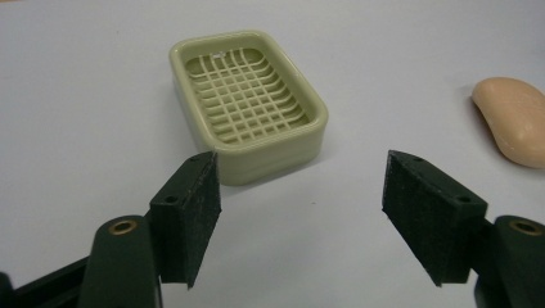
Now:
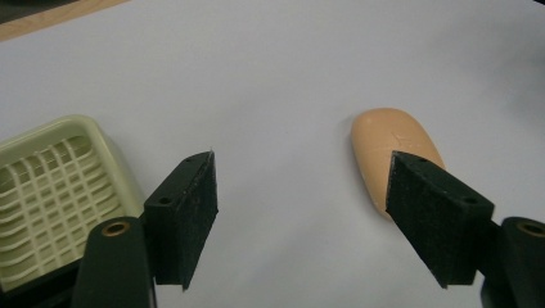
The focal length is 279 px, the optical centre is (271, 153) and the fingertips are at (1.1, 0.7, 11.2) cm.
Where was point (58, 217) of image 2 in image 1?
[244, 102]
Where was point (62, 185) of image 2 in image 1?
[241, 79]
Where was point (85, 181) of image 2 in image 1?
[260, 81]
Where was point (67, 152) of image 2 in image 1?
[240, 57]
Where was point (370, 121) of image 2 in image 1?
[495, 85]
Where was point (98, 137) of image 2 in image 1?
[280, 53]
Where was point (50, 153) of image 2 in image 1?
[228, 55]
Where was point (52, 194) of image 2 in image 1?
[234, 83]
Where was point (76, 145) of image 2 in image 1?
[247, 54]
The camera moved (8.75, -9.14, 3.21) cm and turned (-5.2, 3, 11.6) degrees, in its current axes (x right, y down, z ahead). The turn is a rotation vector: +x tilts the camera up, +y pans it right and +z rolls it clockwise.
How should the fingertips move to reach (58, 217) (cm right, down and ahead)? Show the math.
In image 1: (244, 102)
Lens distortion: small
Corrected for the turn = (244, 102) rotated by (5.2, -3, -11.6) degrees = (216, 83)
Parallax in x = 216 - 58 = 158 px
Pixels from centre = 216 - 271 = -55 px
Depth = (focal length * move right - pixels from centre * move ahead) / parallax = (279 * 8.75 - (-55) * 3.21) / 158 = (2441.25 - (-176.55)) / 158 = 2617.8 / 158 = 16.6 cm
Right of the camera ≈ -12.8 cm
Down from the camera ≈ 3.9 cm
Offset = (right, down, depth) - fingertips = (-12.8, 3.9, 16.6) - (1.1, 0.7, 11.2) = (-13.9, 3.2, 5.4) cm
If I closed now, would that point be between the fingertips? no
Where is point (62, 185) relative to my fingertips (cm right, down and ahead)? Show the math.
In image 1: (241, 79)
Lens distortion: small
Corrected for the turn = (241, 79) rotated by (5.2, -3, -11.6) degrees = (208, 60)
Parallax in x = 208 - 62 = 146 px
Pixels from centre = 208 - 271 = -63 px
Depth = (focal length * move right - pixels from centre * move ahead) / parallax = (279 * 8.75 - (-63) * 3.21) / 146 = (2441.25 - (-202.23)) / 146 = 2643.48 / 146 = 18.1 cm
Right of the camera = (x - centre x) * depth / focal length = (62 - 271) * 18.1 / 279 = -13.6 cm
Down from the camera = (y - centre y) * depth / focal length = (185 - 153) * 18.1 / 279 = 2.1 cm
Offset = (right, down, depth) - fingertips = (-13.6, 2.1, 18.1) - (1.1, 0.7, 11.2) = (-14.7, 1.4, 6.9) cm
If I closed now, would that point be between the fingertips? no
